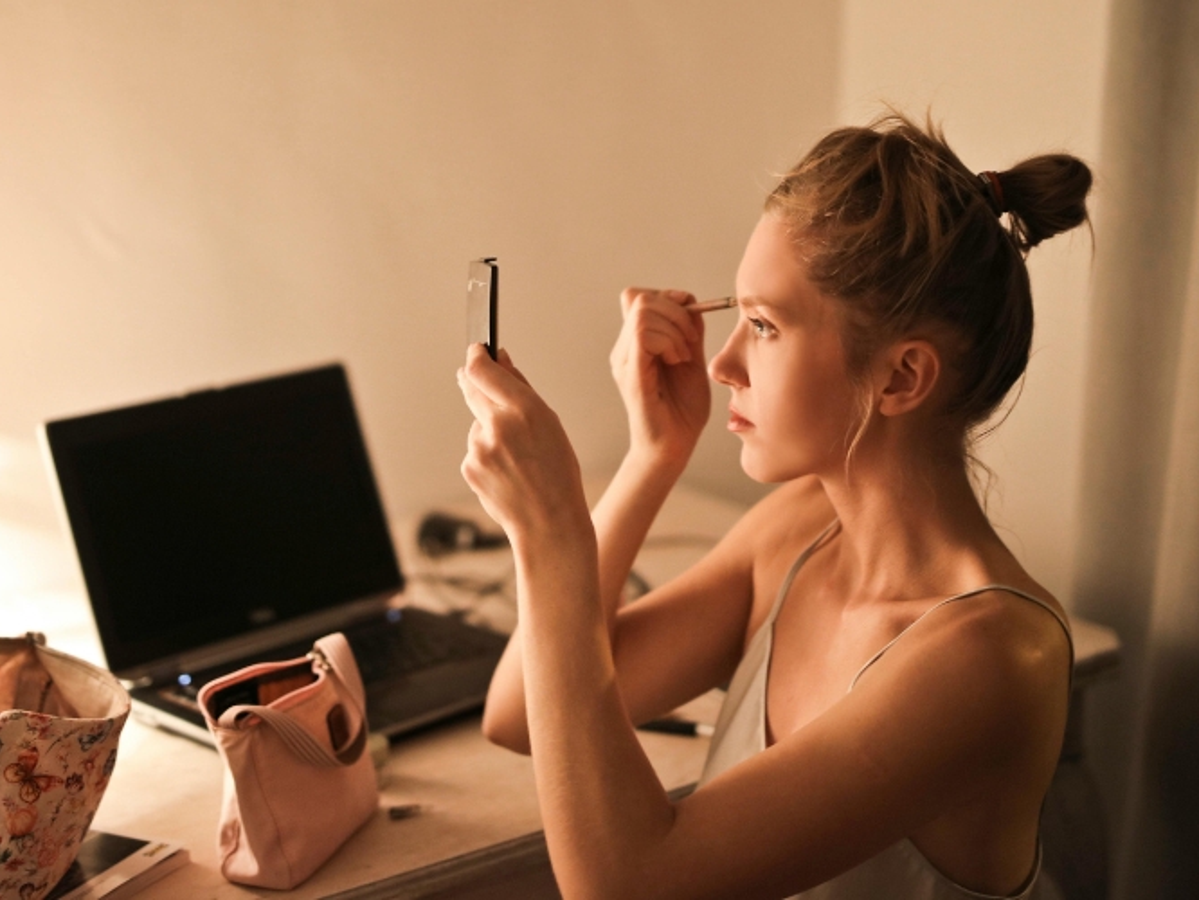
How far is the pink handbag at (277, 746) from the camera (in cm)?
95.7
